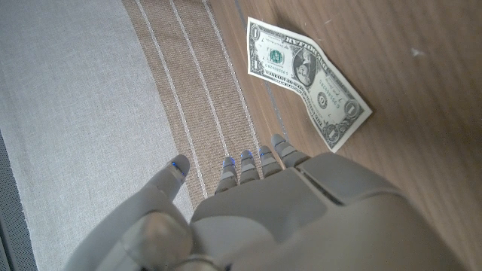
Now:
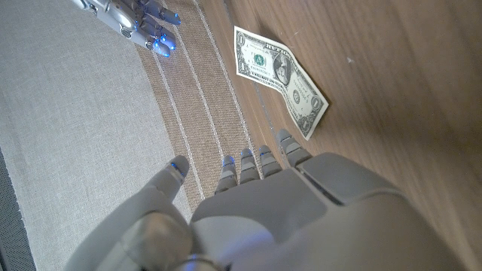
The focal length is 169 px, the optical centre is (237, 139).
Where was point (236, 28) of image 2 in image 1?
[250, 19]
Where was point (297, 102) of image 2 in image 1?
[323, 107]
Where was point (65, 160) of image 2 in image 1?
[68, 161]
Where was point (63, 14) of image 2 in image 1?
[70, 12]
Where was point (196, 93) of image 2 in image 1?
[202, 94]
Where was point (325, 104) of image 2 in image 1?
[367, 111]
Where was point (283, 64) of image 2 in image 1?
[306, 61]
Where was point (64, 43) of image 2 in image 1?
[70, 42]
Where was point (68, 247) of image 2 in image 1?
[70, 250]
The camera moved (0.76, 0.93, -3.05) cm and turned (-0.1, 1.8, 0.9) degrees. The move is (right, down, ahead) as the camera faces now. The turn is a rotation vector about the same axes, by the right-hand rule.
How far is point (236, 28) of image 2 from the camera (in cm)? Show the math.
In image 1: (250, 19)
Lens distortion: small, but non-square pixels can throw off triangulation
Estimated depth ≈ 21.2 cm
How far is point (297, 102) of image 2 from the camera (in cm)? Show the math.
In image 1: (323, 107)
Lens distortion: small
Without the rotation = (323, 107) rotated by (0.1, -1.8, -0.9) degrees = (316, 106)
Shift in x = 316 - 297 = 19 px
Pixels from centre = 316 - 237 = 79 px
Depth = (focal length * move right - pixels from centre * move ahead) / shift = (169 * 0.76 - 79 * (-3.05)) / 19 = (128.44 - (-240.95)) / 19 = 369.39 / 19 = 19.4 cm
